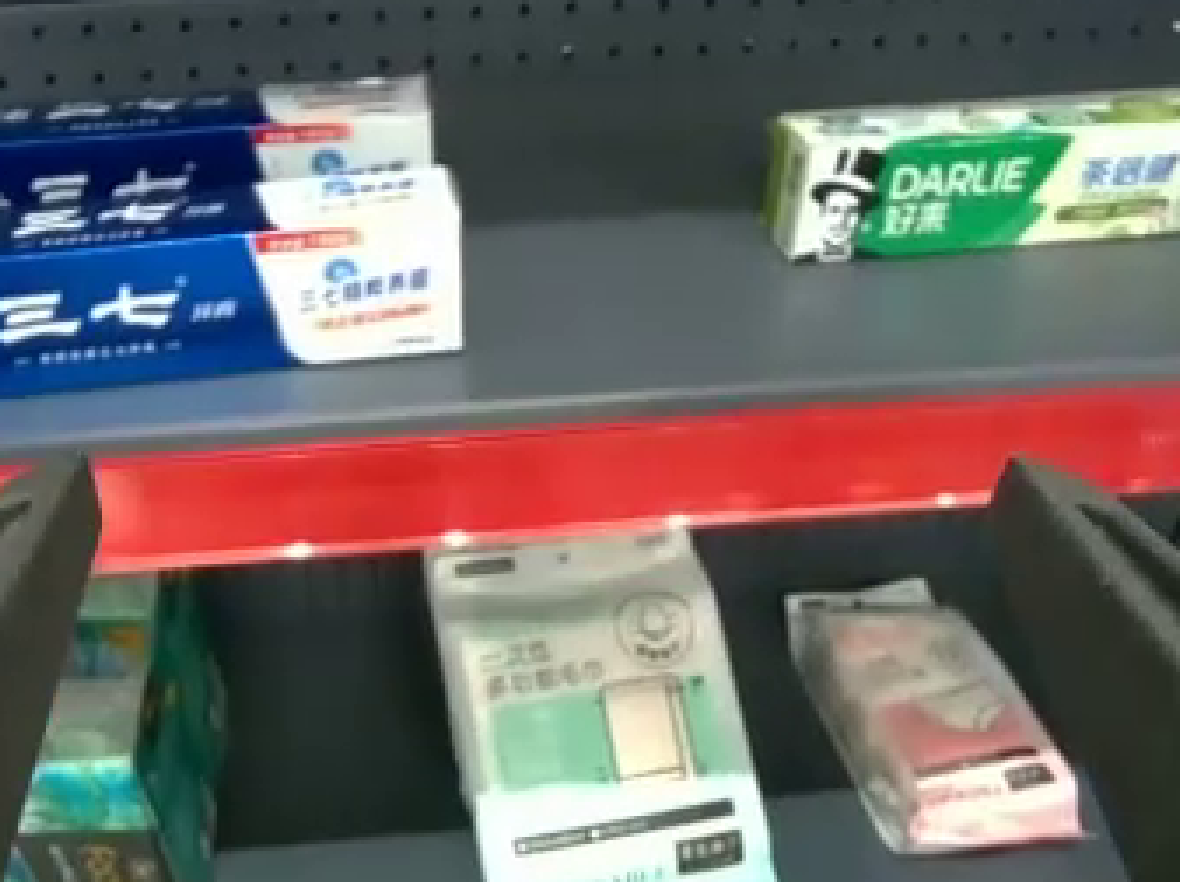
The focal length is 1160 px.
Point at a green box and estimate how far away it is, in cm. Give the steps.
Location: (1055, 176)
Opposite edges: (1043, 94), (1053, 244)
Size in the image = √((1053 − 1043)² + (244 − 94)²) = 150 px
True size ≈ 6.1 cm
Distance = focal length × true size / size in the image = 1160 × 6.1 / 150 = 47.2 cm
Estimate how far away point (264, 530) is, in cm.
39.4
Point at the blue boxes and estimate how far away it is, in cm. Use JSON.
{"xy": [120, 292], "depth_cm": 38.6}
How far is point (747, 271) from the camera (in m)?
0.468
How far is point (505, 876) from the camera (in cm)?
67.5
